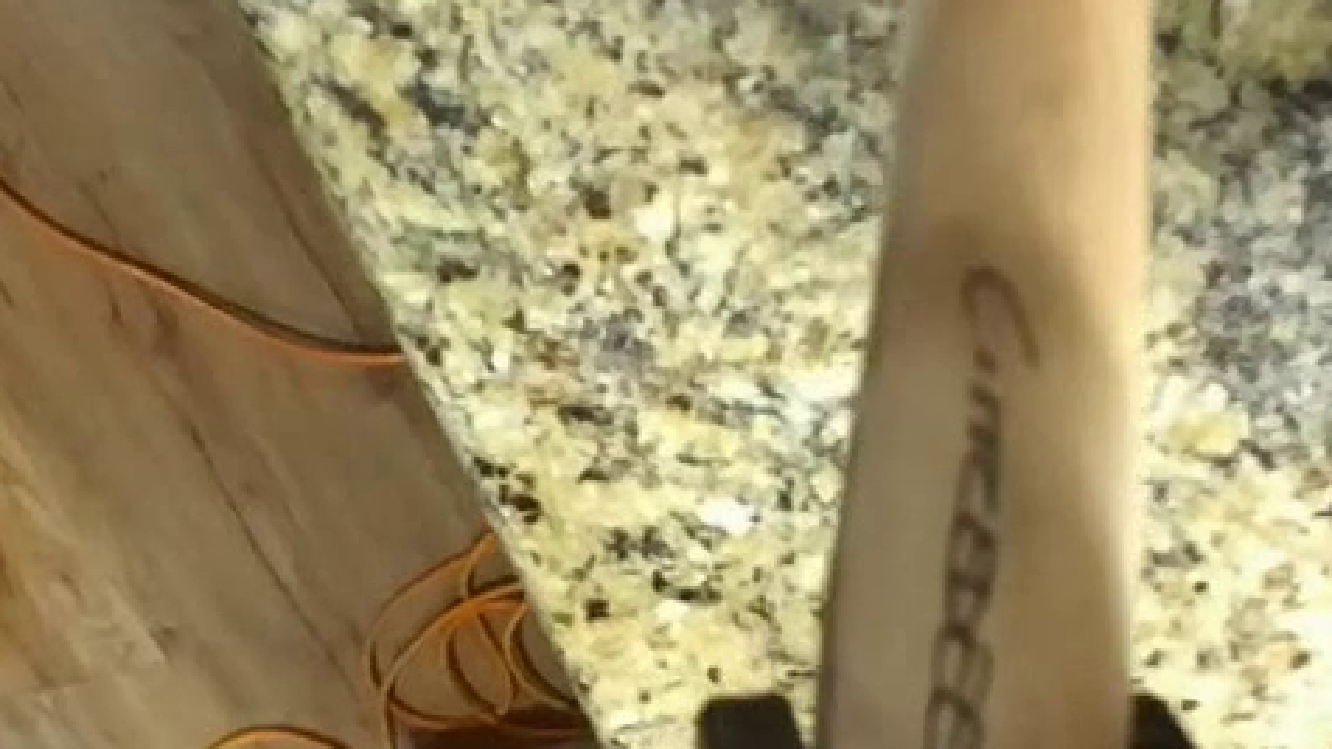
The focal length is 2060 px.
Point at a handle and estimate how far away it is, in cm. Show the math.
Location: (974, 638)
Opposite edges: (866, 368), (1137, 383)
Span in pixels = √((1137 - 866)² + (383 - 368)²) = 271 px
Actual span ≈ 1.9 cm
Depth = focal length · actual span / span in pixels = 2060 · 1.9 / 271 = 14.4 cm
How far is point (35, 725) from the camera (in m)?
1.919
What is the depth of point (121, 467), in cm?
167.3
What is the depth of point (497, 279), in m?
0.434
